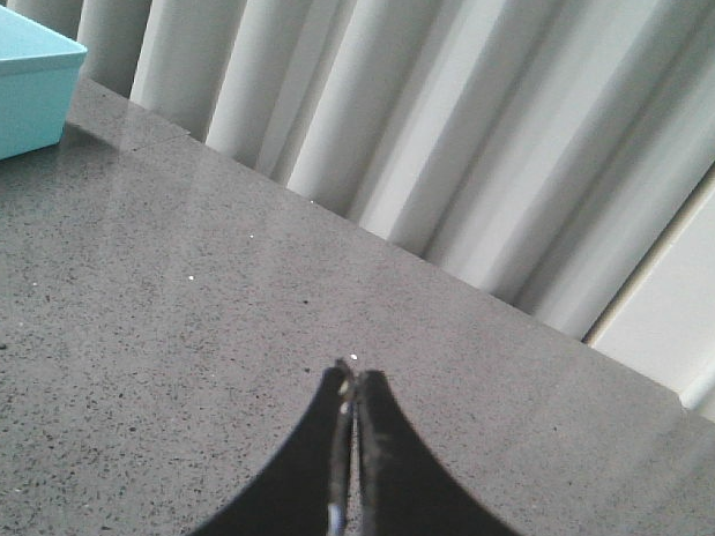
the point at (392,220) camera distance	70 cm
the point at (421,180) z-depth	67 cm
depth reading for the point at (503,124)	65 cm
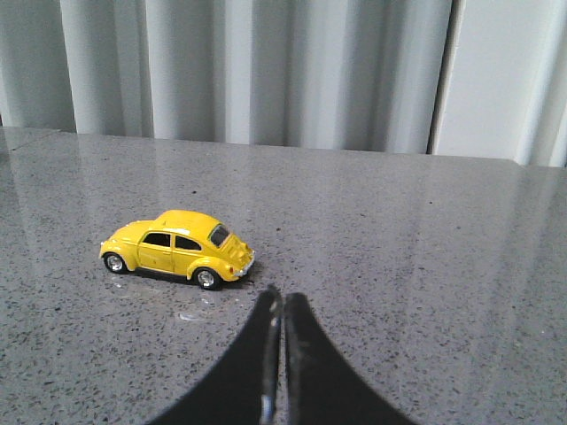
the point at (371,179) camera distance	53 cm
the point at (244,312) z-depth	28 cm
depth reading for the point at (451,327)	27 cm
